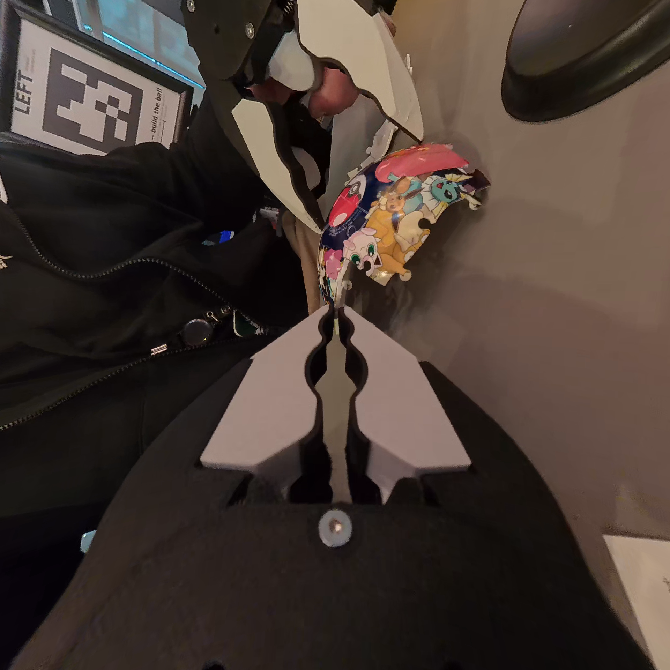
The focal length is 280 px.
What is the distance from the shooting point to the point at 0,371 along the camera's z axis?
0.228 metres

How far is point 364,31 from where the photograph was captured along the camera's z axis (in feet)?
0.439

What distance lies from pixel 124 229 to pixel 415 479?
0.374 meters

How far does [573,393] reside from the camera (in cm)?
9.0

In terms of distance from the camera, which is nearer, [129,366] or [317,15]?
[317,15]

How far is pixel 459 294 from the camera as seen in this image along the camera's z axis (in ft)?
0.455

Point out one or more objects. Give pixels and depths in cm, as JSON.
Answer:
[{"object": "dome", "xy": [391, 217], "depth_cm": 13.8}]

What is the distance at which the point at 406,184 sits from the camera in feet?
0.451

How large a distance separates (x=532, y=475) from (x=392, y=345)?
5.4 cm

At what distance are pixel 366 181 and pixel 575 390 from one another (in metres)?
0.132

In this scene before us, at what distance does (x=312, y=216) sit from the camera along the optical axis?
0.639 ft

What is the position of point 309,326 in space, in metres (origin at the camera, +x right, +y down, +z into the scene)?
(-0.010, -0.003, 0.112)

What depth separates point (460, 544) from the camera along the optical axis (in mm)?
48

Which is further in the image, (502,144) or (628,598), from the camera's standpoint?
(502,144)

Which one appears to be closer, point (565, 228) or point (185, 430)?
point (185, 430)

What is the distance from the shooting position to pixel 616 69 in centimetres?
9.4

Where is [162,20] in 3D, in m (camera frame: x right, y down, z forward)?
(-2.087, -3.800, 3.399)

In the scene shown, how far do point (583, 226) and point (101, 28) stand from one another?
587.5 centimetres
